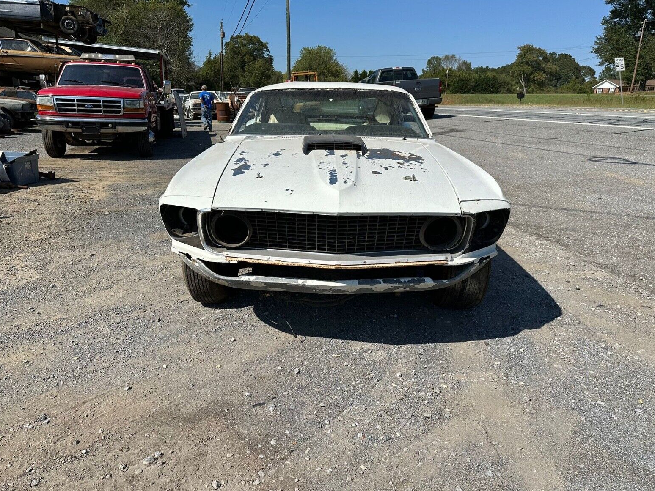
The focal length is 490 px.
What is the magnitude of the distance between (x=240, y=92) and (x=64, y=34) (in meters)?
6.72

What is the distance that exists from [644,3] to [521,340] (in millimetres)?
73382

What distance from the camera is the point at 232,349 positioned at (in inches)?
118

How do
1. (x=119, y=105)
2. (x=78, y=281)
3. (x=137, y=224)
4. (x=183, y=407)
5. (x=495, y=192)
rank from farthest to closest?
(x=119, y=105)
(x=137, y=224)
(x=78, y=281)
(x=495, y=192)
(x=183, y=407)

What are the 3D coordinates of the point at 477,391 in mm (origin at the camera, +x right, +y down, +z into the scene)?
(806, 784, 2615)

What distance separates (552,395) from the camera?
2.58 meters

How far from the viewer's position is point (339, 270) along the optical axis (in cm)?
283

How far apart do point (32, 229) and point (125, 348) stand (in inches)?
126

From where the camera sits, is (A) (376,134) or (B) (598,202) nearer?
(A) (376,134)

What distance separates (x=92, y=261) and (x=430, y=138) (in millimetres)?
3227

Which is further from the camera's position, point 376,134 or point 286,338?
point 376,134

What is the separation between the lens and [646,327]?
10.7 ft

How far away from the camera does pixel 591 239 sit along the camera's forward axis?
5.04 m

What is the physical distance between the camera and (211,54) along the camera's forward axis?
69.6 meters

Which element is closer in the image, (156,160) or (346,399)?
(346,399)

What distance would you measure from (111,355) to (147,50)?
14.3m

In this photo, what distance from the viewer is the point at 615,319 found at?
3383 millimetres

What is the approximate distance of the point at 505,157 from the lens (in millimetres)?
9963

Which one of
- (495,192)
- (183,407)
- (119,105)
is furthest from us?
(119,105)

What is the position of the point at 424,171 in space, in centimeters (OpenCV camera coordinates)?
(63, -49, 319)

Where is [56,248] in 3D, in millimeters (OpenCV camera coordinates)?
(-2657, 29, 4772)

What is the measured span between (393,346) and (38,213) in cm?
506

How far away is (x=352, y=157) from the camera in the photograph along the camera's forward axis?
11.0 ft
